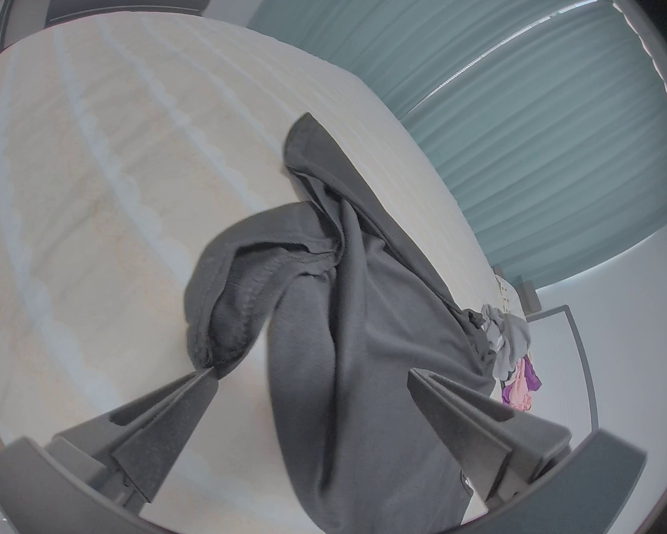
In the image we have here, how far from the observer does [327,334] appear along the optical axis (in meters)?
0.131

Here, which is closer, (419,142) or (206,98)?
(206,98)

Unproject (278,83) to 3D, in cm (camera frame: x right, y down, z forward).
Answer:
(-8.1, -29.8, 26.3)

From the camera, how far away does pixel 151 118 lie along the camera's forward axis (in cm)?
11.0

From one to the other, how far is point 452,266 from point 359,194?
0.350 m

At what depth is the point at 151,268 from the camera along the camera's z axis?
8.8 centimetres

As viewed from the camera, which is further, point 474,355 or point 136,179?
point 474,355

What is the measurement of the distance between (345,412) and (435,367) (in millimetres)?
174

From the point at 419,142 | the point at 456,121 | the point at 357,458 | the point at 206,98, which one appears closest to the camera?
the point at 357,458

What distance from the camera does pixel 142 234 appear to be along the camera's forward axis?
0.292ft

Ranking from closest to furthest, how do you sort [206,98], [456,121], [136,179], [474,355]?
1. [136,179]
2. [206,98]
3. [474,355]
4. [456,121]

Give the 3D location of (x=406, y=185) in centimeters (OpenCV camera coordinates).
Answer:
(16.3, -18.0, 43.9)

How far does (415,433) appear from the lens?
6.69 inches

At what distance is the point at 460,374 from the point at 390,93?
1.617m

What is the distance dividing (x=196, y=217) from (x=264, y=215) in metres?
0.047

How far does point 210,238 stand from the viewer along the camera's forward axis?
118 millimetres

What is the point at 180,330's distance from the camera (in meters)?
0.088

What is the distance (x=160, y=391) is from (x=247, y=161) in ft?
0.587

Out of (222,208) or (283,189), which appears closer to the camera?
(222,208)

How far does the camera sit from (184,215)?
11.1cm

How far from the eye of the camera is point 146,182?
0.320ft

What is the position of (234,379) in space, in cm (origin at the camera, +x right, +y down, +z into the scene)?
(-5.3, 6.2, 9.7)

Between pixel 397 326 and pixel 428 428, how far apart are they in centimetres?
12.8
